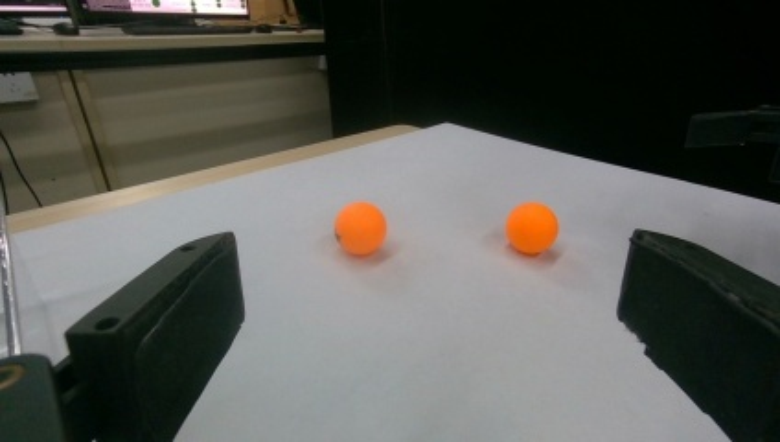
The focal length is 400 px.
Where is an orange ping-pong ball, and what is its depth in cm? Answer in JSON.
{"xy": [361, 225], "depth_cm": 29.2}
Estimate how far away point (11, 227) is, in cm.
37.3
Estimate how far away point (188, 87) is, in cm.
139.1
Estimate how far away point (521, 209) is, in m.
0.310
